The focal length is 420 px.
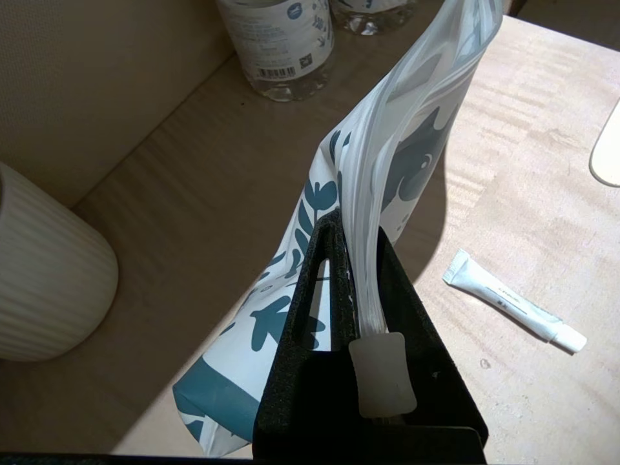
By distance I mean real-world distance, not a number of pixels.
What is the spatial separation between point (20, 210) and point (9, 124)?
79mm

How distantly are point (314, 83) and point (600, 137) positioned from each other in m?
0.18

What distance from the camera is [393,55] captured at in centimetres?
31.3

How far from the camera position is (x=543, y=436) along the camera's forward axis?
7.58 inches

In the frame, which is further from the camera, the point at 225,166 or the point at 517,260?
the point at 225,166

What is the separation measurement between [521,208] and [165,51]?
0.26m

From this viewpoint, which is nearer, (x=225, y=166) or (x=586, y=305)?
(x=586, y=305)

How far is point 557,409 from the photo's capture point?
7.71 inches

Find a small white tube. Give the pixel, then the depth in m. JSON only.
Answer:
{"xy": [511, 304], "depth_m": 0.211}

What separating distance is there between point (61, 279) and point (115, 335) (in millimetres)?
53

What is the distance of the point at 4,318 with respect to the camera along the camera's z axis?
0.646ft

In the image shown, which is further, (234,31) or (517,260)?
(234,31)

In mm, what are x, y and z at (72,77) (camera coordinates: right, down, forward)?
(-142, -92, 251)

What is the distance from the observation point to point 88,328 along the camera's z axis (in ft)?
0.80

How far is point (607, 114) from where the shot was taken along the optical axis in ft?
0.85

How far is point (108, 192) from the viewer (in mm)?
301

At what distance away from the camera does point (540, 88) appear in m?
0.28

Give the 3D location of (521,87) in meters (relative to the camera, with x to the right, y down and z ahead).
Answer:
(0.142, -0.097, 0.280)

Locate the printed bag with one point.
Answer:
(298, 258)
